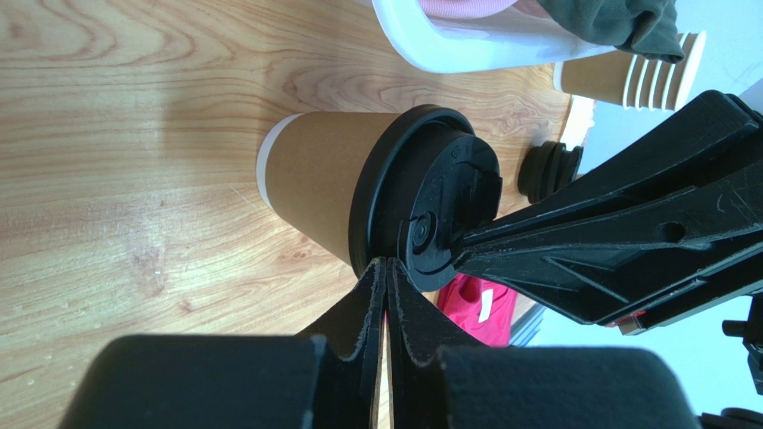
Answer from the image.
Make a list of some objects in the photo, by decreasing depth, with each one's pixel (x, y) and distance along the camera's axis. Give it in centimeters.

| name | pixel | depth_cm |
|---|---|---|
| brown paper cup | [603, 77] | 46.4 |
| brown paper cup | [309, 165] | 17.3 |
| white plastic bin | [511, 37] | 16.0 |
| black plastic lid | [427, 181] | 14.9 |

